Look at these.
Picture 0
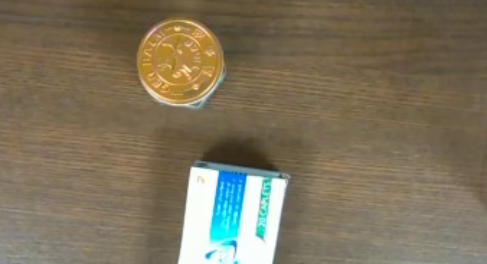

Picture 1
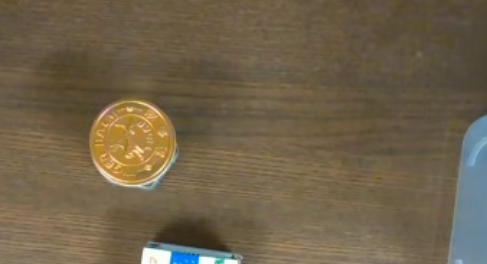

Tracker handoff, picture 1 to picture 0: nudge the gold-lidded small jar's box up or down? Up.
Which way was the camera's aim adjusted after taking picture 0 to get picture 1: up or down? Up.
